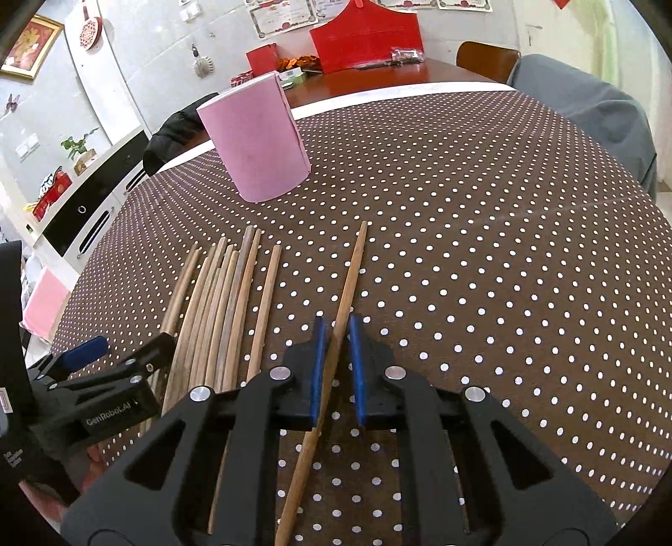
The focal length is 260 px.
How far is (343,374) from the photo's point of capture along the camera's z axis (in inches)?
4.54

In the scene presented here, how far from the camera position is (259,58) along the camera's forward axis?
0.791 metres

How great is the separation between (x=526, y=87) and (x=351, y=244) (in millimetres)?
642

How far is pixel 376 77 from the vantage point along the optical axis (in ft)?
1.793

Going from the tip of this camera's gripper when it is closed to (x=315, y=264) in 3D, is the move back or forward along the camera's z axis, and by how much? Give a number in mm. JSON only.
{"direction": "forward", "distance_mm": 38}

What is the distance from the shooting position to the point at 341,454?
89 millimetres

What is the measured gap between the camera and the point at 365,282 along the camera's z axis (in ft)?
0.487

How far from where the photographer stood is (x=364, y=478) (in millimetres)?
79

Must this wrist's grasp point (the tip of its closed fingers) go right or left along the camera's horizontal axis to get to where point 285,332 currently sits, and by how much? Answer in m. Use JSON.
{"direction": "left", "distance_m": 0.030}

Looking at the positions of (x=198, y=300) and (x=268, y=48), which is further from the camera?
(x=268, y=48)

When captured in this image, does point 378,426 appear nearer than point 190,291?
Yes

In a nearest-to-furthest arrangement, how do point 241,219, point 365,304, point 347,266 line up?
point 365,304
point 347,266
point 241,219

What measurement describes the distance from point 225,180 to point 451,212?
26.9 cm

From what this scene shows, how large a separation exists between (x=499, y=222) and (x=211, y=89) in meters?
1.391

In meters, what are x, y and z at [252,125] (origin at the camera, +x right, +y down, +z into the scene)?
(-0.070, -0.110, 0.186)

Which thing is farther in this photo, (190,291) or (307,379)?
(190,291)

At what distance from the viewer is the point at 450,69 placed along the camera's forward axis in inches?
20.52

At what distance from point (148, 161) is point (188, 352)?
2.535ft

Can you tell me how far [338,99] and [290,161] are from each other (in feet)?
0.958

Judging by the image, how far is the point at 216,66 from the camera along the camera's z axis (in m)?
0.893

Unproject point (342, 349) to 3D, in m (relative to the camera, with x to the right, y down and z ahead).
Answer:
(0.002, 0.045, 0.125)

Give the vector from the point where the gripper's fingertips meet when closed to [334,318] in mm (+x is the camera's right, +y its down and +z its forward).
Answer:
(-3, -4, 8)

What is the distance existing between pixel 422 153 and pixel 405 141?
31 mm

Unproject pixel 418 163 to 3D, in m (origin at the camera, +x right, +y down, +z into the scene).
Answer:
(0.074, -0.087, 0.217)

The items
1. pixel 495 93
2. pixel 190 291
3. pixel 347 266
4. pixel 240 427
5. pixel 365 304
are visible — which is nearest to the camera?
pixel 240 427

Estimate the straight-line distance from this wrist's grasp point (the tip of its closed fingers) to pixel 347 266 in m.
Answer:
0.044

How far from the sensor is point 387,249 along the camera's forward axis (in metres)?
0.160
